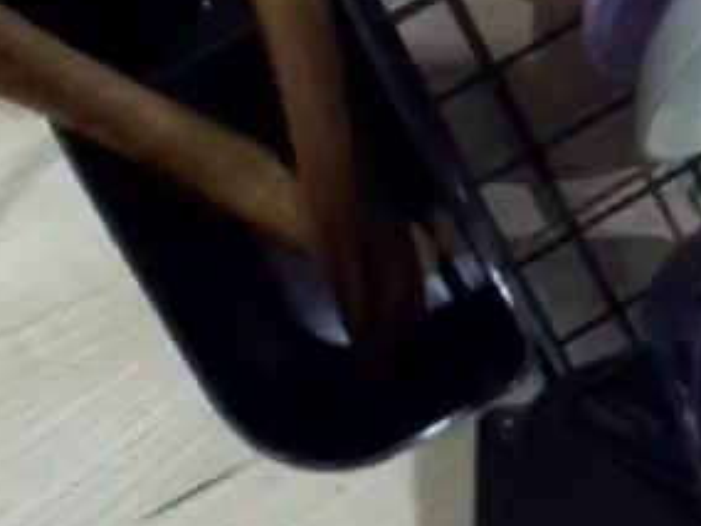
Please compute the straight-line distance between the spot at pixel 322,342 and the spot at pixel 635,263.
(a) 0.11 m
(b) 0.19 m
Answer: a
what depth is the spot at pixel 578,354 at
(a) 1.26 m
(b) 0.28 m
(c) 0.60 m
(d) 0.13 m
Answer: b
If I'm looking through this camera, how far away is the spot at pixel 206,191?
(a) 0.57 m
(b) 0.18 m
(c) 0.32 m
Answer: b
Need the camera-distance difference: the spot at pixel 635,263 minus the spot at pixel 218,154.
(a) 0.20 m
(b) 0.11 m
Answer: b
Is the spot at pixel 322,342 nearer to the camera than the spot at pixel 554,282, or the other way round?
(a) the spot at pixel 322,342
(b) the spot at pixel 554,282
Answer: a
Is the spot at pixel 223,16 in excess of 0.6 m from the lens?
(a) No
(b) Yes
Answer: a
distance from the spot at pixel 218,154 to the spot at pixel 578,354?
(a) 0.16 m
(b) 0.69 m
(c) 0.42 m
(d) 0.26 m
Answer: a
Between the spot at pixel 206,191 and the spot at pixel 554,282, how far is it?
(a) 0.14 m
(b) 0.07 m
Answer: a
